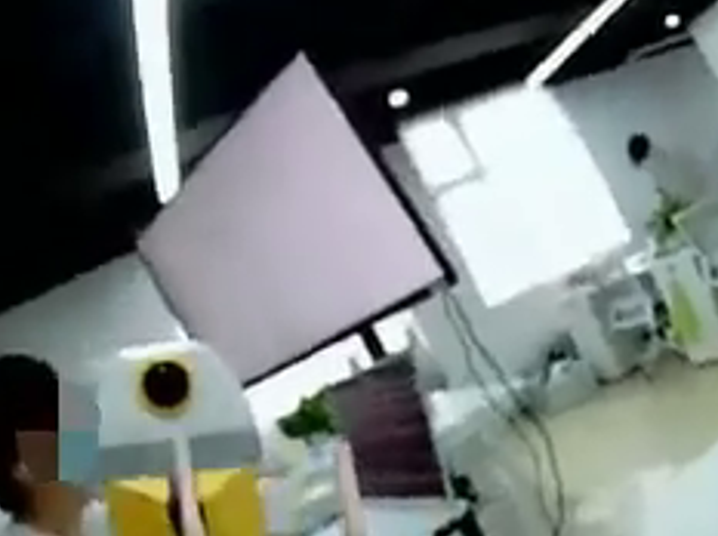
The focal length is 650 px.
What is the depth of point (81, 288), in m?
4.521
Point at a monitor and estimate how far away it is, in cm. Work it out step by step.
Pixel: (288, 244)
Endpoints: (213, 146), (342, 334)
Size in the image = sqrt((342 - 213)**2 + (334 - 146)**2) = 228 px
Actual size ~ 35.4 cm
Distance = focal length * actual size / size in the image = 650 * 35.4 / 228 = 100.9 cm
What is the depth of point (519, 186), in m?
5.417
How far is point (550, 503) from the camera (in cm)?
309.0
